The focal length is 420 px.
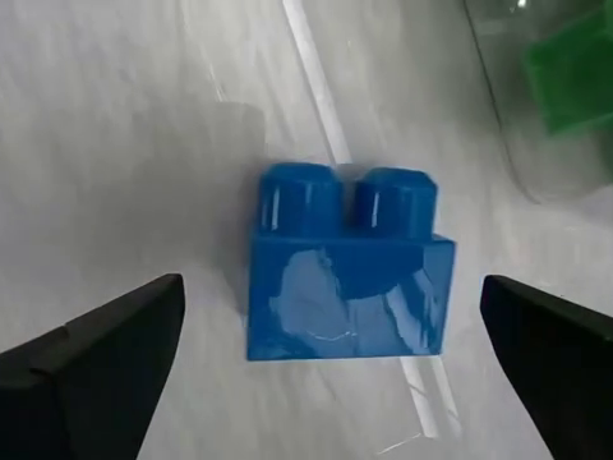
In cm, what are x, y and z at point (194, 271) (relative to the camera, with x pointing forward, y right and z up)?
(15.4, -4.2, -1.6)

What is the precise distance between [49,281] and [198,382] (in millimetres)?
67

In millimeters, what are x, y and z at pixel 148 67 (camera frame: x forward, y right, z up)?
(139, -54, 56)

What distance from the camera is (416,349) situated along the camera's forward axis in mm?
146

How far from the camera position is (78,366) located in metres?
0.06

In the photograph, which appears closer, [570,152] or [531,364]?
[531,364]

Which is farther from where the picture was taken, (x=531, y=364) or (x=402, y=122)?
(x=402, y=122)

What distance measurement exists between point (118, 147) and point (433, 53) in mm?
122

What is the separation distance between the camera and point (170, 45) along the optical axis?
13.9cm

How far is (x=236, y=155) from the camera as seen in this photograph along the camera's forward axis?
5.91 inches

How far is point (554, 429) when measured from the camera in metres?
0.09

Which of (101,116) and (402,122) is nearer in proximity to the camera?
(101,116)

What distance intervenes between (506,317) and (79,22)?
0.15 meters

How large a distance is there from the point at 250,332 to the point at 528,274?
127 millimetres

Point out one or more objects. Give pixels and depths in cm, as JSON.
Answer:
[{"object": "blue block", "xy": [348, 261], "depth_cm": 13.2}]

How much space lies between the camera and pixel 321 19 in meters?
0.15

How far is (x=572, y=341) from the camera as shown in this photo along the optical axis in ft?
0.26

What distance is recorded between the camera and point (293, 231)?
13.1 cm
